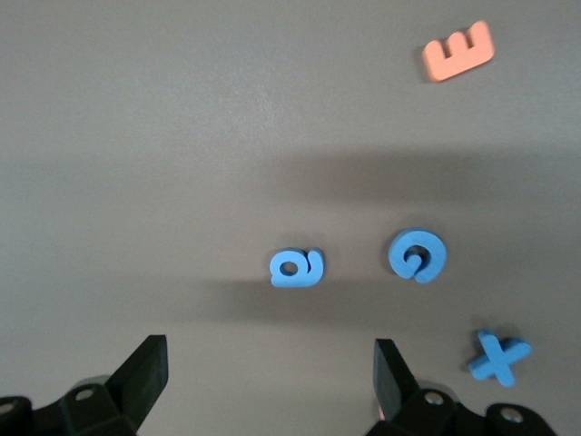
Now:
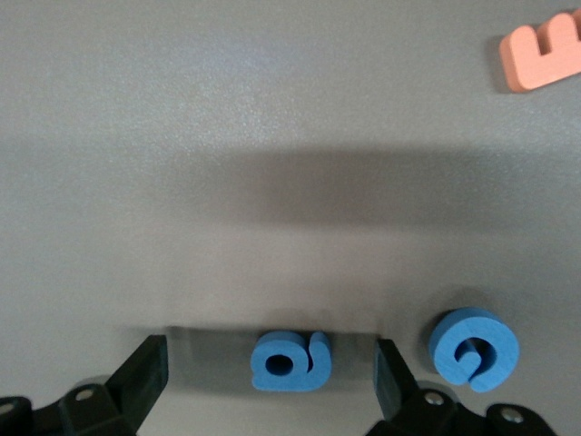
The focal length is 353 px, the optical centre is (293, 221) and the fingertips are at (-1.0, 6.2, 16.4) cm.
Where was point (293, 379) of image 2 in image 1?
[298, 278]
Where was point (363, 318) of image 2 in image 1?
[344, 236]
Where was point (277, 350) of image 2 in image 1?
[287, 258]
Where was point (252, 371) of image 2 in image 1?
[271, 273]
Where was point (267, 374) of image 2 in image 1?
[281, 275]
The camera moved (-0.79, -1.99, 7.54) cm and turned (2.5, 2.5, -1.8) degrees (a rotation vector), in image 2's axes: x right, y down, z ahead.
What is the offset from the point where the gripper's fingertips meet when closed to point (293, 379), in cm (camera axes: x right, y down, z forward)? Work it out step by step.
Same point in image 1: (298, 278)
Lens distortion: small
Without the rotation = (298, 278) rotated by (-2.5, -2.5, 1.8) degrees = (281, 294)
Parallax in y = 294 - 379 = -85 px
Pixels from centre = 294 - 221 = 73 px
Depth = (focal length · move down - pixels from centre · move ahead) / parallax = (353 · (-1.99) - 73 · 7.54) / (-85) = (-702.47 - 550.42) / (-85) = -1252.89 / (-85) = 14.7 cm
Right of the camera = (x - centre x) · depth / focal length = (293 - 293) · 14.7 / 353 = 0.0 cm
Down from the camera = (y - centre y) · depth / focal length = (379 - 221) · 14.7 / 353 = 6.6 cm
Offset = (right, down, depth) - fingertips = (0.0, 6.6, 14.7) - (-1.0, 6.2, 16.4) = (1.0, 0.4, -1.7) cm
Between the fingers? yes
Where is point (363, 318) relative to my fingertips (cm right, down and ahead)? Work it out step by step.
Same point in image 1: (344, 236)
Lens distortion: small
Without the rotation = (344, 236) rotated by (-2.5, -2.5, 1.8) degrees = (328, 253)
Parallax in y = 253 - 318 = -65 px
Pixels from centre = 253 - 221 = 32 px
Depth = (focal length · move down - pixels from centre · move ahead) / parallax = (353 · (-1.99) - 32 · 7.54) / (-65) = (-702.47 - 241.28) / (-65) = -943.75 / (-65) = 14.5 cm
Right of the camera = (x - centre x) · depth / focal length = (363 - 293) · 14.5 / 353 = 2.9 cm
Down from the camera = (y - centre y) · depth / focal length = (318 - 221) · 14.5 / 353 = 4.0 cm
Offset = (right, down, depth) - fingertips = (2.9, 4.0, 14.5) - (-1.0, 6.2, 16.4) = (3.9, -2.2, -1.9) cm
Between the fingers? no
